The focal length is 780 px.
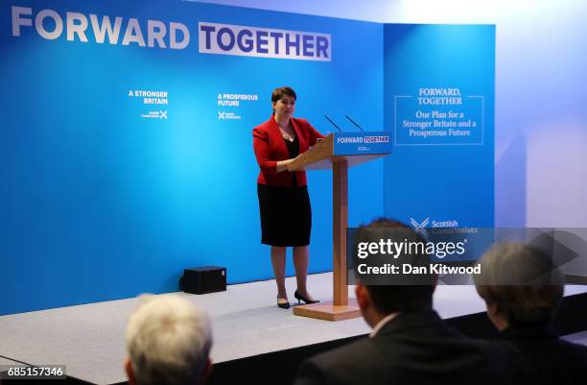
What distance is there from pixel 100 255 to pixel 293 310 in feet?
5.23

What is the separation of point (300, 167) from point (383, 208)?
2.65 m

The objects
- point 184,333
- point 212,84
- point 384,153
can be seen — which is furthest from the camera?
point 212,84

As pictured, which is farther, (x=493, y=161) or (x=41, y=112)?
(x=493, y=161)

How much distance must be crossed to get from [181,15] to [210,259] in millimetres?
2048

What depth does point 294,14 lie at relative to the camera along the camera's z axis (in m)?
7.04

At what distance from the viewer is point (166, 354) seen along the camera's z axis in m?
1.56

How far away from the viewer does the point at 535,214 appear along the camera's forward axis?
829cm

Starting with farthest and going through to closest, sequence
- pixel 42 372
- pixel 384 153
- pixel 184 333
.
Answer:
pixel 384 153 > pixel 42 372 > pixel 184 333

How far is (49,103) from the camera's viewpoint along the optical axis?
5.77m

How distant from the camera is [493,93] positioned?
766 cm

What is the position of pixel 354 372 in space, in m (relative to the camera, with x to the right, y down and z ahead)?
(0.12, 0.37, 1.60)

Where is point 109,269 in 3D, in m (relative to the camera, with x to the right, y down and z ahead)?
(-1.43, 0.60, 6.11)

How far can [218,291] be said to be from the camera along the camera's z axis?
650 centimetres

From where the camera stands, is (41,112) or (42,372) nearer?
(42,372)

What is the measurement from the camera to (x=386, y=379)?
161 centimetres

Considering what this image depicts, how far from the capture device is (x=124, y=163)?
616cm

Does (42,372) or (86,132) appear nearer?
(42,372)

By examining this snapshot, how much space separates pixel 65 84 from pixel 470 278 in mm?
3723

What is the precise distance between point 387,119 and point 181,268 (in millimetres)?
2511

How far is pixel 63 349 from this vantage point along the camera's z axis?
181 inches

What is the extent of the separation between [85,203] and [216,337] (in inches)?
69.0

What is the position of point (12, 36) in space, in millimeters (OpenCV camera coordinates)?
(-1990, -1109, 5562)
